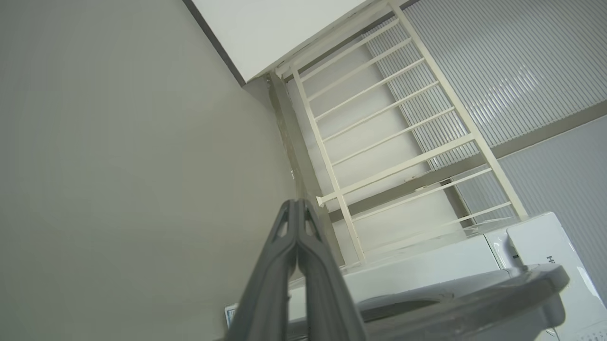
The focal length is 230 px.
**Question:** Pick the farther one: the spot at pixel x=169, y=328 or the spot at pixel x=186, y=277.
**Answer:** When the spot at pixel x=169, y=328 and the spot at pixel x=186, y=277 are compared by camera distance, the farther is the spot at pixel x=186, y=277.

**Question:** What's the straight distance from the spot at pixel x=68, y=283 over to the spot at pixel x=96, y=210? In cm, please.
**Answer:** Straight-line distance, the spot at pixel x=68, y=283 to the spot at pixel x=96, y=210: 14.8 centimeters.

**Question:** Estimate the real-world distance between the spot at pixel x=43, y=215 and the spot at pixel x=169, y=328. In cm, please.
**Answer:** The straight-line distance between the spot at pixel x=43, y=215 and the spot at pixel x=169, y=328 is 34.2 centimeters.

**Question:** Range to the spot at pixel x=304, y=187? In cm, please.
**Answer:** The camera depth at the spot at pixel x=304, y=187 is 126.4 centimeters.

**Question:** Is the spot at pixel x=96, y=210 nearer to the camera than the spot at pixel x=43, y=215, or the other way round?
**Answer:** Between the spot at pixel x=43, y=215 and the spot at pixel x=96, y=210, the one more in the foreground is the spot at pixel x=43, y=215.

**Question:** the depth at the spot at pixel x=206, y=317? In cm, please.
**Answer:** Looking through the camera, the spot at pixel x=206, y=317 is about 59.7 centimeters away.

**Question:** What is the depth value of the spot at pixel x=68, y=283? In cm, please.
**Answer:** In camera coordinates, the spot at pixel x=68, y=283 has a depth of 39.3 centimeters.

